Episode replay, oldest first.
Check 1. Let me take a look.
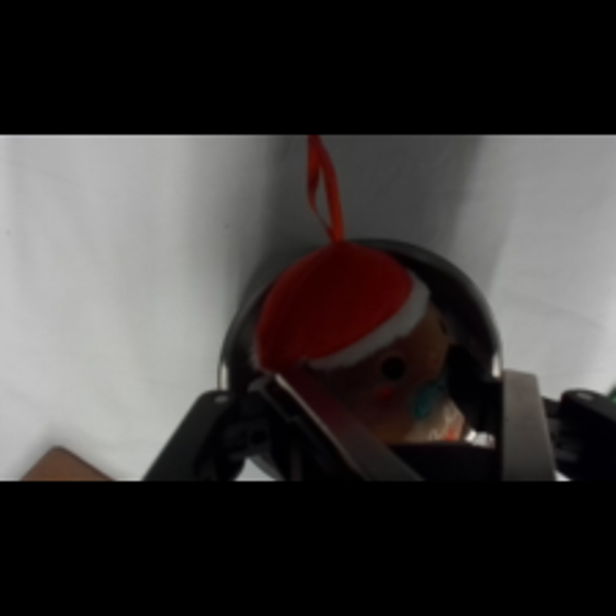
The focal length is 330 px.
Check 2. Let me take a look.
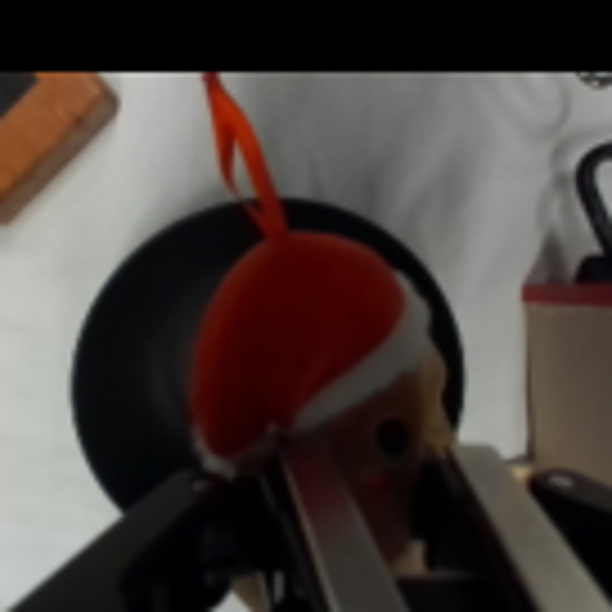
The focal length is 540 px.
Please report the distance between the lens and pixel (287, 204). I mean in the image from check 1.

Roughly 0.178 metres.

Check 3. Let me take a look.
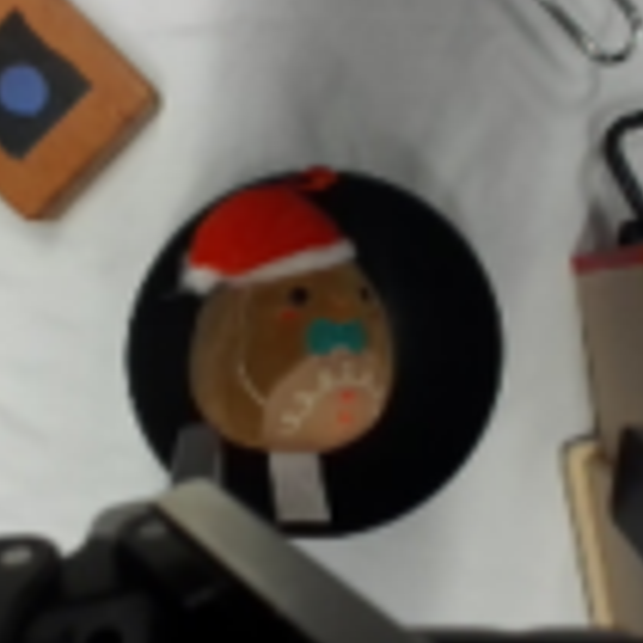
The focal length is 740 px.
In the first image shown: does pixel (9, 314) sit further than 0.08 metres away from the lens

Yes

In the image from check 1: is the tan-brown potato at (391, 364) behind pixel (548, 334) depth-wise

No

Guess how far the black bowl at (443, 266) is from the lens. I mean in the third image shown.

0.359 metres from the camera.

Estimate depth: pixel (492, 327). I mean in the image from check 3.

0.350 metres.

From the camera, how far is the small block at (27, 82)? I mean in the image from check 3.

About 0.342 metres.

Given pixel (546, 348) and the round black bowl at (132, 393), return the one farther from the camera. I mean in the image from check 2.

pixel (546, 348)

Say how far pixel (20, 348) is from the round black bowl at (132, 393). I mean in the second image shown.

It comes to 0.075 metres.

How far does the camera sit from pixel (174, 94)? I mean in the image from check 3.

Its depth is about 0.384 metres.

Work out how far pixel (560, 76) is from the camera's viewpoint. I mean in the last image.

The depth is 0.399 metres.

